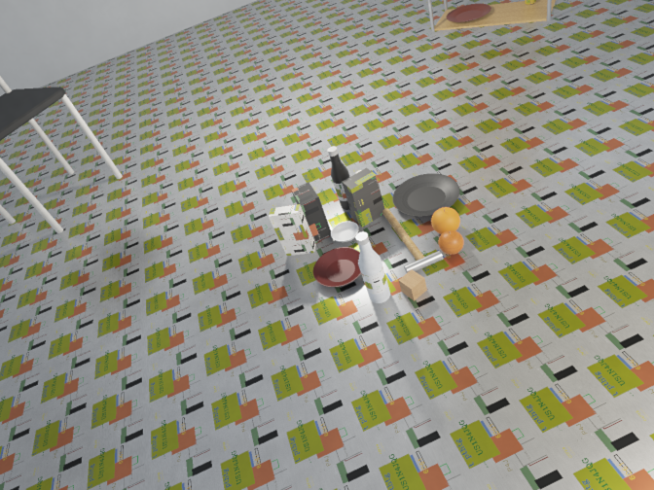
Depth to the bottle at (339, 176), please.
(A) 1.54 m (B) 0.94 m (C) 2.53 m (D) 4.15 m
A
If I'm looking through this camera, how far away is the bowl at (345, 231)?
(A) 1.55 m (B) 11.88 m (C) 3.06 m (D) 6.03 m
A
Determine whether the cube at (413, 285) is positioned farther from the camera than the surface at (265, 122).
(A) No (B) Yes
A
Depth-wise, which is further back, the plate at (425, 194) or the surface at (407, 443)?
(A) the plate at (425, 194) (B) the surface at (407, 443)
A
